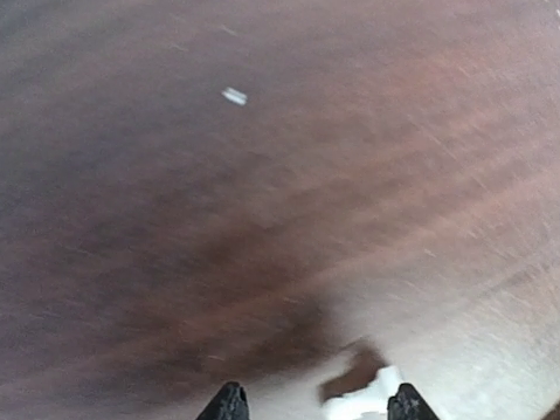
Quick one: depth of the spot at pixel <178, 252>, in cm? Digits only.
10
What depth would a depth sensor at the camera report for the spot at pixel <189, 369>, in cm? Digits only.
10
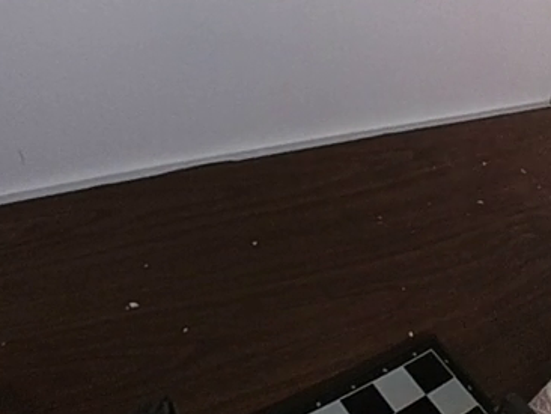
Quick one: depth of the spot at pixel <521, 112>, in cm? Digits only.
76
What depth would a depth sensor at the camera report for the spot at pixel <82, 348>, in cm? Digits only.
41
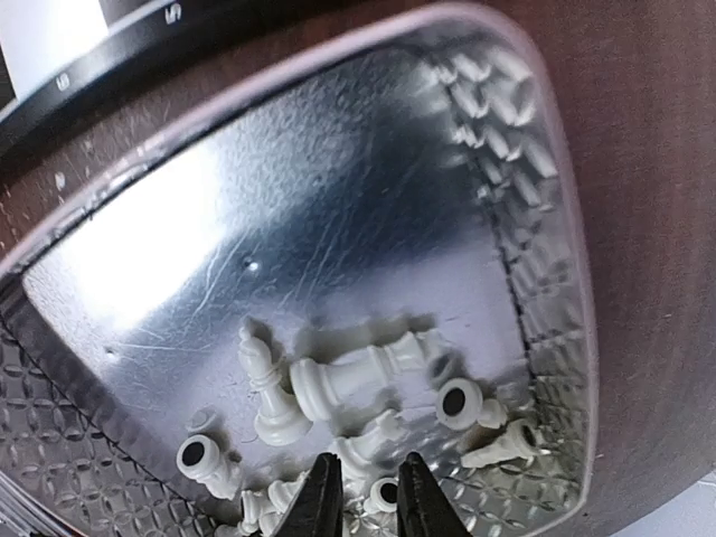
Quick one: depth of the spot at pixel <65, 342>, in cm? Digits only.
10
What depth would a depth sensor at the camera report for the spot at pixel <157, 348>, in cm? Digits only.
11
